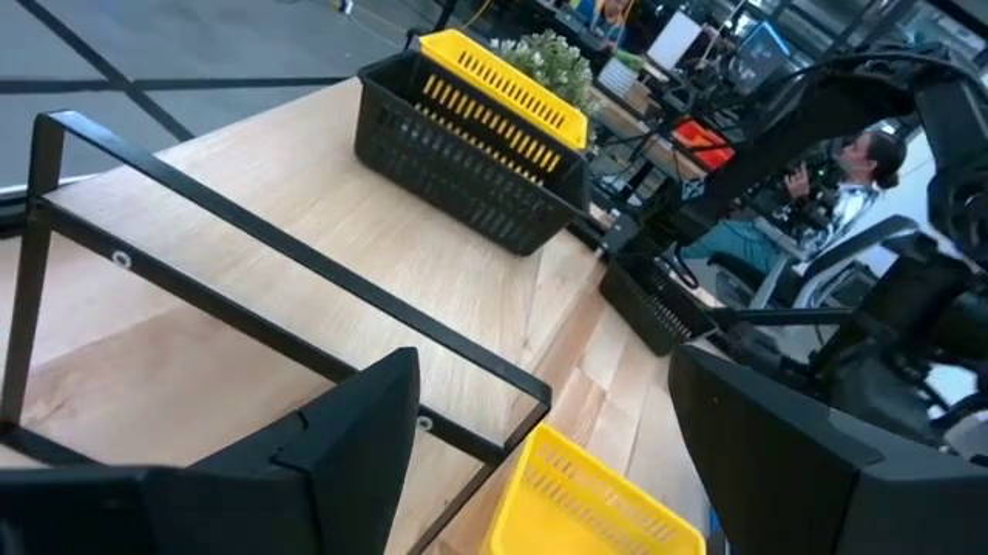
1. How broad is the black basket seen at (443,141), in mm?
146
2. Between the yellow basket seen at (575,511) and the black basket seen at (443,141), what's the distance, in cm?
28.7
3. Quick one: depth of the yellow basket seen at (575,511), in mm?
380
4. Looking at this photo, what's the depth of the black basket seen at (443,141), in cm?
29.7
